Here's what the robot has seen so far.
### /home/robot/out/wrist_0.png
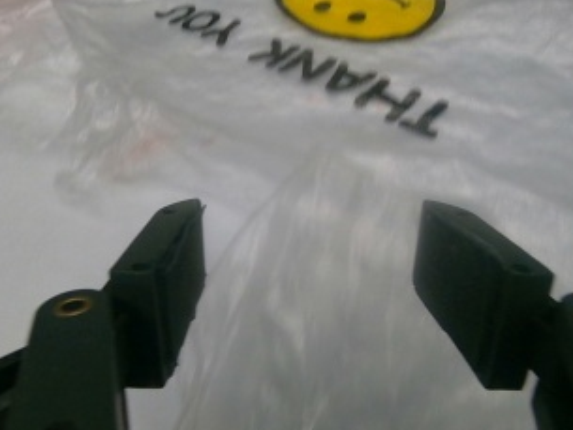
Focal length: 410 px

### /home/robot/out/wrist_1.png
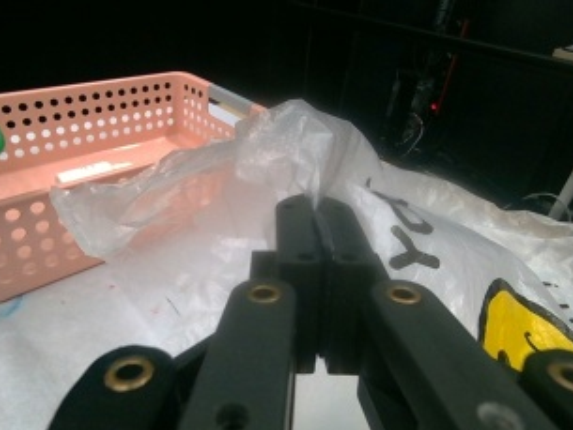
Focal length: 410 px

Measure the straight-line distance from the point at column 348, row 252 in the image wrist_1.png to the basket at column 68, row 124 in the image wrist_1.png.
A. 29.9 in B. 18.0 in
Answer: B. 18.0 in
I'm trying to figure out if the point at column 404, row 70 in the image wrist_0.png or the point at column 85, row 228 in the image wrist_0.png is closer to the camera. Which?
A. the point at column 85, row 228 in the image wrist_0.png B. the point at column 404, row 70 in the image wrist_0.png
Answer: A. the point at column 85, row 228 in the image wrist_0.png
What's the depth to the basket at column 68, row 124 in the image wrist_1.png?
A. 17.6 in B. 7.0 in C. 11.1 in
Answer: A. 17.6 in
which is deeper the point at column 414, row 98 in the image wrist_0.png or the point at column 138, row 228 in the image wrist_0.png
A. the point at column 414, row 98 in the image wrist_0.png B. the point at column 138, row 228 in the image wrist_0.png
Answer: A. the point at column 414, row 98 in the image wrist_0.png
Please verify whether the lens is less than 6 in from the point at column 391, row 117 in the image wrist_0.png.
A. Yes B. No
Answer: B. No
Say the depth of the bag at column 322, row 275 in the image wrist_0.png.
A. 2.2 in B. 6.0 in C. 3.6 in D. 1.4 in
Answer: B. 6.0 in
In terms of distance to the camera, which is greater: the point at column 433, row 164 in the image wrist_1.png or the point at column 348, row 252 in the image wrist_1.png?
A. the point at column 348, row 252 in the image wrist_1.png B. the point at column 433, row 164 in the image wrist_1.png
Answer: B. the point at column 433, row 164 in the image wrist_1.png
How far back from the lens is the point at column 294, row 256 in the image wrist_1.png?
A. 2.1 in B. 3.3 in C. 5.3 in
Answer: B. 3.3 in
